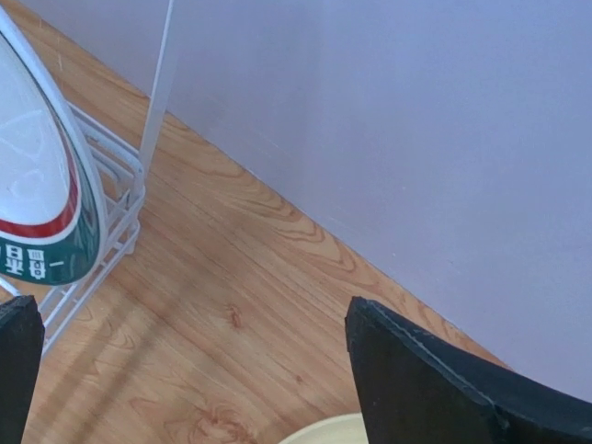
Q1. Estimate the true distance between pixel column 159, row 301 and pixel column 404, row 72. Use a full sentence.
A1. In the real scene, pixel column 159, row 301 and pixel column 404, row 72 are separated by 201 mm, point to point.

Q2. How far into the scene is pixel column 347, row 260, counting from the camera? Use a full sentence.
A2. The depth at pixel column 347, row 260 is 415 mm.

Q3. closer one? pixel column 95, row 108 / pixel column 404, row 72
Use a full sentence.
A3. From the camera's viewpoint, the closer of pixel column 95, row 108 and pixel column 404, row 72 is pixel column 404, row 72.

